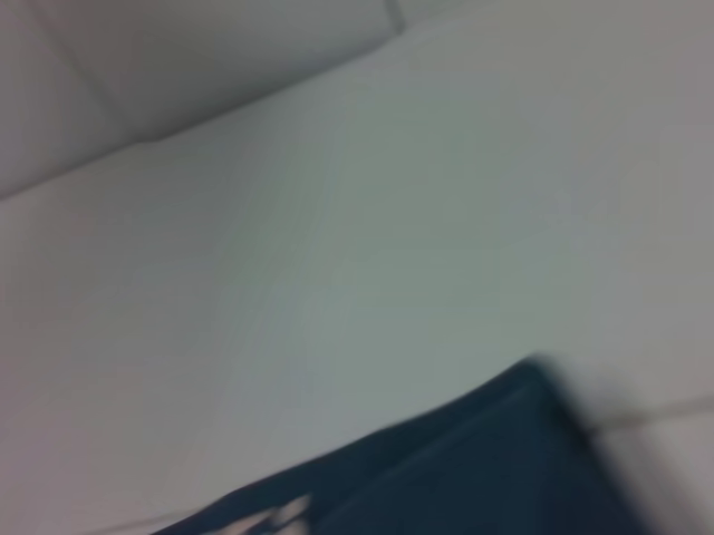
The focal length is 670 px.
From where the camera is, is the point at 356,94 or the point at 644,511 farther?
the point at 356,94

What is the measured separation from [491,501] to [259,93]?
0.63 m

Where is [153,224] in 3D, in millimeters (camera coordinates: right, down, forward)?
(-223, -48, 719)

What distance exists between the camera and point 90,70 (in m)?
0.81

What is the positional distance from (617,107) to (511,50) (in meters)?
0.18

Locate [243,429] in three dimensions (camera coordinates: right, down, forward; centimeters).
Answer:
(-7.8, 10.4, 43.9)

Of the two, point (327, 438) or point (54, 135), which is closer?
point (327, 438)

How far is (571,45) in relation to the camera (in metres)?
0.64

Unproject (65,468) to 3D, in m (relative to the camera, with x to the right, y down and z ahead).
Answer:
(-0.213, 0.142, 0.488)

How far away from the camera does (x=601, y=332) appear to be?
0.38m

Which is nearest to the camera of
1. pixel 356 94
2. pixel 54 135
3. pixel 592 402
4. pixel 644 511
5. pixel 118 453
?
pixel 644 511

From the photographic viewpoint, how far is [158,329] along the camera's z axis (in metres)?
0.57

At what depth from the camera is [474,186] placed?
1.746ft

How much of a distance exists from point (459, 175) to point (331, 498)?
28.9 cm

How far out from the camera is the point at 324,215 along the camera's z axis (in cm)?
59.3

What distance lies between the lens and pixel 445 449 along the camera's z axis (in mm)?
360

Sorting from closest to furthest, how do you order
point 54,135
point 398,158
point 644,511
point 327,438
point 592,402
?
1. point 644,511
2. point 592,402
3. point 327,438
4. point 398,158
5. point 54,135

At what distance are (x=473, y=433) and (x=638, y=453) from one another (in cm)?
8.2

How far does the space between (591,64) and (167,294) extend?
42.7cm

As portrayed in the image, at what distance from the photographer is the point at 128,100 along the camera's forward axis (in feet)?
2.76

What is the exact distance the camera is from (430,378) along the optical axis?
1.323 ft

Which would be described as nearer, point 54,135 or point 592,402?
point 592,402

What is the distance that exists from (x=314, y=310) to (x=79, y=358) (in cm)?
22.9
